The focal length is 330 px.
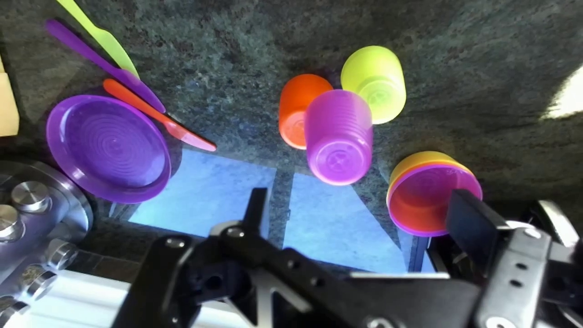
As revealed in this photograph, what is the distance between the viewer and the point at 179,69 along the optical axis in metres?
0.441

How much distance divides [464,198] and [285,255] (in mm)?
92

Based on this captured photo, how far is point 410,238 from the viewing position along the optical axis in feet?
1.853

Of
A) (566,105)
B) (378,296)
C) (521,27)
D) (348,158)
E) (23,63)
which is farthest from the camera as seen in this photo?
(23,63)

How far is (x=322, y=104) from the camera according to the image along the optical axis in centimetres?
31.7

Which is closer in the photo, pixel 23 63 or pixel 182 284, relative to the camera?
pixel 182 284

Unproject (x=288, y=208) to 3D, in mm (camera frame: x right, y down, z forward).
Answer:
(-9, 71, 555)

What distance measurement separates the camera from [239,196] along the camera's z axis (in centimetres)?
55.0

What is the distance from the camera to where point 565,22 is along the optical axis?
372 mm

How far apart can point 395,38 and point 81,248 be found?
676 millimetres

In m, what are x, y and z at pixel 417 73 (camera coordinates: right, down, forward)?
(0.154, -0.115, 0.417)

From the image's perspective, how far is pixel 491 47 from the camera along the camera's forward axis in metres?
0.393

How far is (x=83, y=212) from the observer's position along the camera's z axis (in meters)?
0.568

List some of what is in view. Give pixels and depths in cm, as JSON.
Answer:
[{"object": "yellow cup", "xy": [371, 73], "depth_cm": 35.0}, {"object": "purple plate", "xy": [109, 148], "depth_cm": 51.4}, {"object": "orange cup", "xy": [296, 105], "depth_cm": 37.3}, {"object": "purple cup", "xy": [339, 132], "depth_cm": 28.7}]

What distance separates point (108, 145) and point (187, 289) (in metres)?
0.482

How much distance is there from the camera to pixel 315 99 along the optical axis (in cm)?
33.4

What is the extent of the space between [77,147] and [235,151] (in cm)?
24.8

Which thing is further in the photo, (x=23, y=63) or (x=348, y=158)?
(x=23, y=63)
